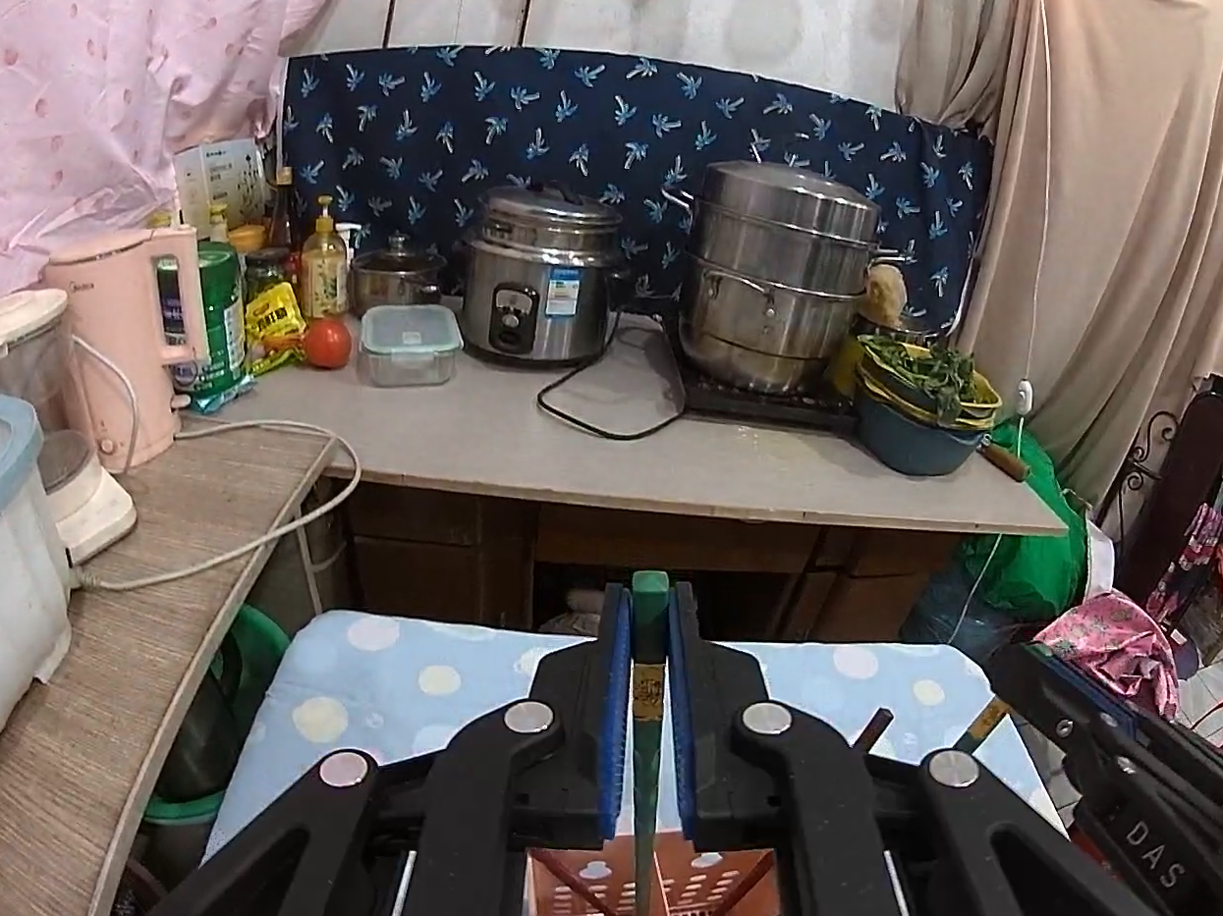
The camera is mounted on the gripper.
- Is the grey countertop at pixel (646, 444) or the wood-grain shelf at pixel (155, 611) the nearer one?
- the wood-grain shelf
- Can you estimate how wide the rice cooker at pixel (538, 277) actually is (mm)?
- 225 millimetres
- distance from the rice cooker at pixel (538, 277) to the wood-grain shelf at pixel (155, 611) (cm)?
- 66.9 centimetres
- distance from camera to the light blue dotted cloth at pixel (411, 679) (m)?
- 0.450 metres
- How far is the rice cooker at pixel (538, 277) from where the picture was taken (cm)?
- 85.2 centimetres
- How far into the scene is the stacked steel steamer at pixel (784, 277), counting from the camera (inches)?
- 31.5 inches
